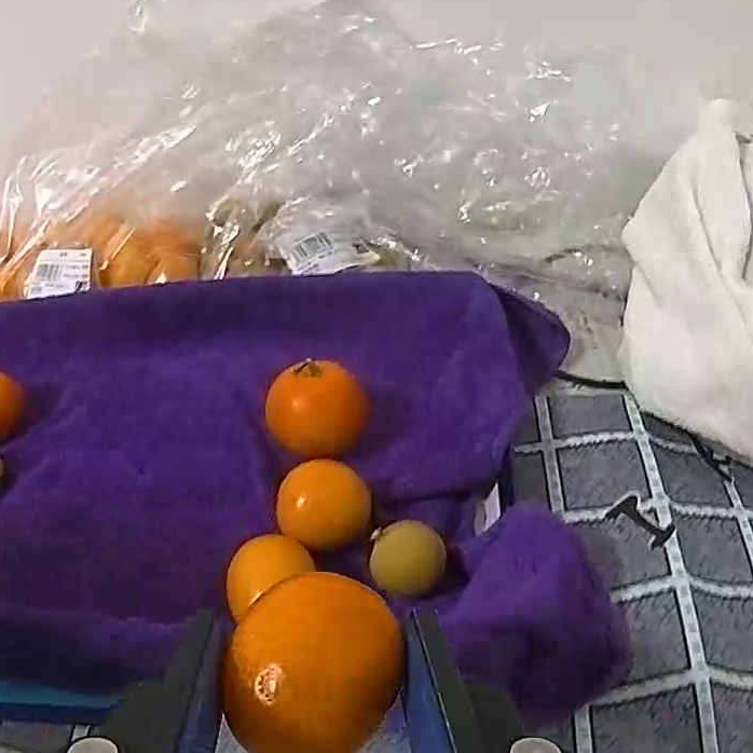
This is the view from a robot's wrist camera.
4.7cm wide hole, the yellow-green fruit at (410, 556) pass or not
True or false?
true
